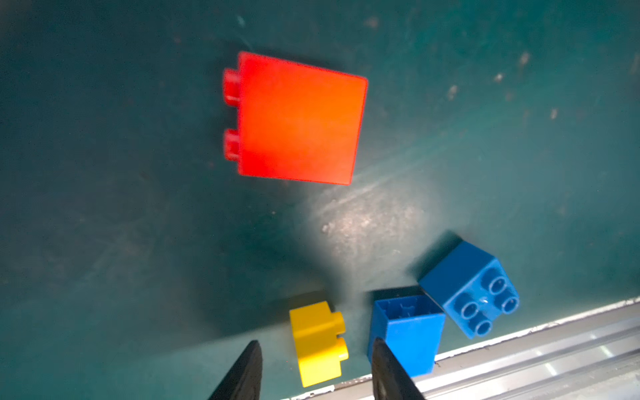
The blue lego @ (467,284) is approximately 3.3 cm in width.
